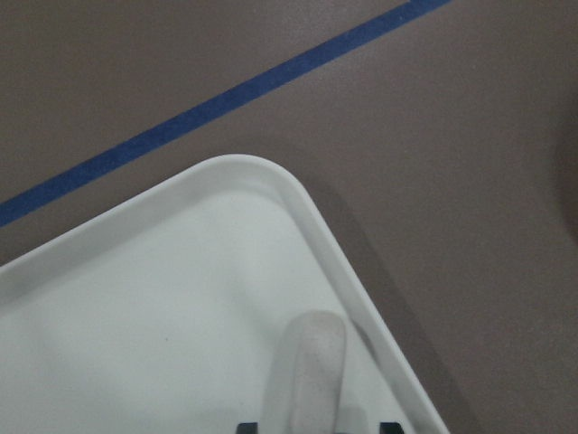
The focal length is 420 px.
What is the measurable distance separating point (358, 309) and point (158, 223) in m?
0.09

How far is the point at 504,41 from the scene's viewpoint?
0.20m

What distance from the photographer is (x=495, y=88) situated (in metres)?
0.19

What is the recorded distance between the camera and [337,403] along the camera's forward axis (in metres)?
0.16

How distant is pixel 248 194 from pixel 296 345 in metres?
0.07

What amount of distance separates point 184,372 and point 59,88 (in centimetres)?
13.9

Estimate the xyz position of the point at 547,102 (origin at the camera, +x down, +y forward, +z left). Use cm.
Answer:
(-5.4, 19.2, -11.8)

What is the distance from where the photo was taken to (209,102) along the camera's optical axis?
0.19 metres

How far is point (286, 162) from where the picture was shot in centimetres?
18.5

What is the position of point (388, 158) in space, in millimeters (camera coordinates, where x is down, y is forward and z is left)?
(-27, 186, -44)

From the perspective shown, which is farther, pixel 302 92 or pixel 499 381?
pixel 302 92

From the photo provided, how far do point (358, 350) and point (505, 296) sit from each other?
65mm

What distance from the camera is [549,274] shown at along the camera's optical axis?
0.576 ft

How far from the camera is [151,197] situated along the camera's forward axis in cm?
16.9

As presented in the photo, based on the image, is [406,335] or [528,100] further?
[528,100]

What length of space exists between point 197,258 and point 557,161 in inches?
6.43

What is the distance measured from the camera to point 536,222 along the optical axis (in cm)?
18.0

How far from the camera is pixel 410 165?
0.18 meters

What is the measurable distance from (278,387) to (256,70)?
0.454 ft

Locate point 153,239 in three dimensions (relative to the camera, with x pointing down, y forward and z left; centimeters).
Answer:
(0.8, 17.7, 5.7)

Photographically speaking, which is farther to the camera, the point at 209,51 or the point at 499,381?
the point at 209,51
